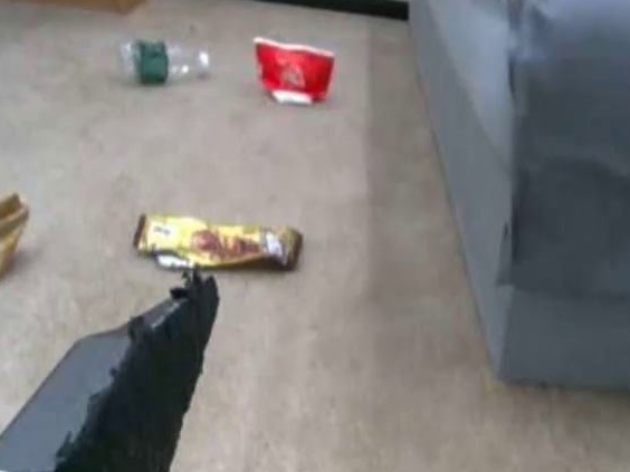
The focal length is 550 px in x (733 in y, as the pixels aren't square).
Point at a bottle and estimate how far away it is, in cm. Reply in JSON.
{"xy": [148, 60], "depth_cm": 108.6}
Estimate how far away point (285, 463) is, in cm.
48.3
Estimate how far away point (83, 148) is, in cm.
86.9
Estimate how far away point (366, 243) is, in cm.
76.9
